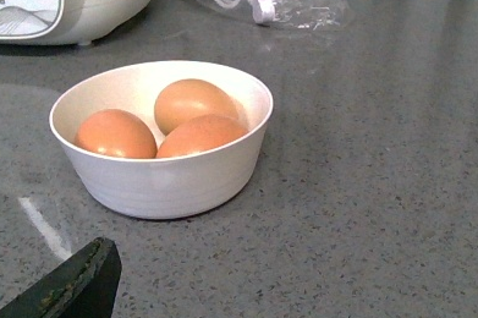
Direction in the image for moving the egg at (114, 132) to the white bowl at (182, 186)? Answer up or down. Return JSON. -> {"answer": "down"}
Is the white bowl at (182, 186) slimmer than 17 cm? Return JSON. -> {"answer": true}
